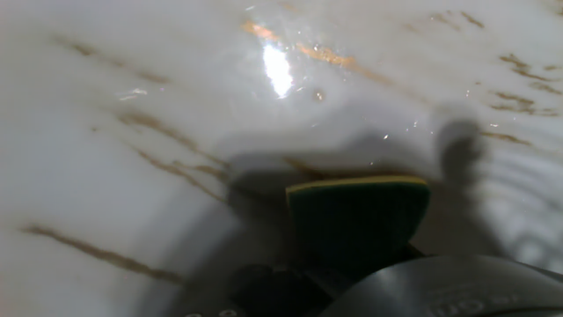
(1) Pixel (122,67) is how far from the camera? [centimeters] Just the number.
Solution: 19.8
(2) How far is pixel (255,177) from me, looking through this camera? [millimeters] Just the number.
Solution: 207
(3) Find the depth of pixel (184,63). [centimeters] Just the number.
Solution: 19.9
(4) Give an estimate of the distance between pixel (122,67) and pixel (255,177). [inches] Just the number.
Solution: 3.4
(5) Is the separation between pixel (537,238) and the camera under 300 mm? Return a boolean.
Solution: True
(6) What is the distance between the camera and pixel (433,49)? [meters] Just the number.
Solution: 0.204
